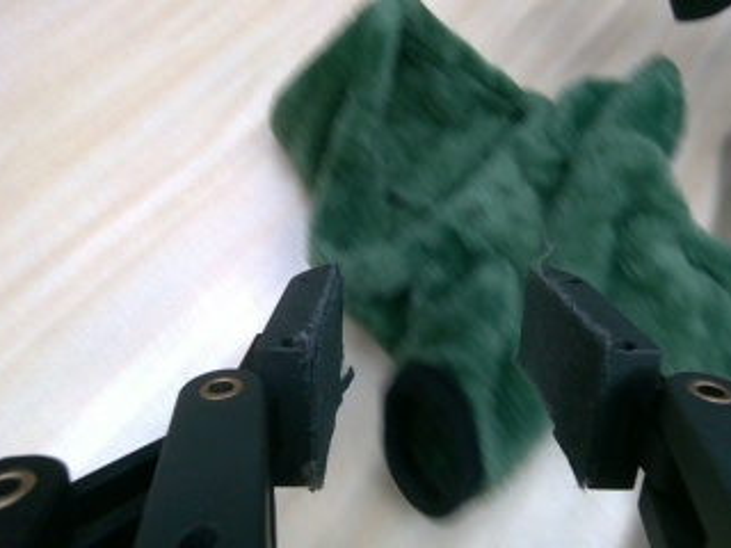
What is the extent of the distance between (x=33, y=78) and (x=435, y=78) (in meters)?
0.183

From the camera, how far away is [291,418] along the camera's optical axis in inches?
2.91

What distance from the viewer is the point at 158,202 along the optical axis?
8.21 inches

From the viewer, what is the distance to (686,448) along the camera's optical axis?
59 millimetres

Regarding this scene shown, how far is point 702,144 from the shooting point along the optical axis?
9.16 inches

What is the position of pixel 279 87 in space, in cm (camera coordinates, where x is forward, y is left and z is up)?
(23.6, 4.0, 8.8)

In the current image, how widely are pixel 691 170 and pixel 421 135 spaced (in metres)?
0.133

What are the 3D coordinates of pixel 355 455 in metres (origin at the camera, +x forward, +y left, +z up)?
(0.170, 0.003, -0.062)

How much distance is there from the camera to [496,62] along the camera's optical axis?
9.78 inches

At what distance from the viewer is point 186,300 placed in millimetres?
192

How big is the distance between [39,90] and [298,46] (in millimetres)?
119

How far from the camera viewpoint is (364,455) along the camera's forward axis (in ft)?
0.559

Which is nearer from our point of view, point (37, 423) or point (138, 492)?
point (138, 492)

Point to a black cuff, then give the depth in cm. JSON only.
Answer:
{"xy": [432, 439], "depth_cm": 12.9}

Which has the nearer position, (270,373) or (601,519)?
(270,373)

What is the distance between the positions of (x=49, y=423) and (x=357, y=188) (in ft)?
0.432

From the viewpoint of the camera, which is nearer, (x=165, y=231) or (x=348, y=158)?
(x=348, y=158)

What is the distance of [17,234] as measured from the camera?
201 millimetres
